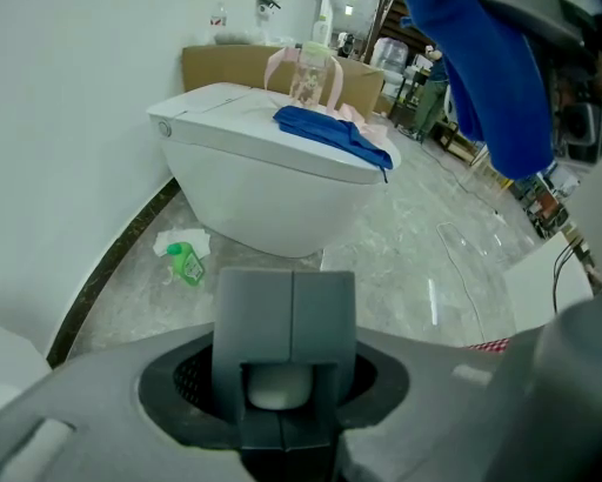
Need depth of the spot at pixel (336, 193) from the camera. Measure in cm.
39.7 cm

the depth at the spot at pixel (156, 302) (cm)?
50.5 cm

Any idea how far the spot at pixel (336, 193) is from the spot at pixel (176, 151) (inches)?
17.3 in

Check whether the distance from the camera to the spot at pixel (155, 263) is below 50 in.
yes

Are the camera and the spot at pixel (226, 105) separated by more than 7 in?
yes

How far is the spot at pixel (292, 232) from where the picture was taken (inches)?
21.8 in

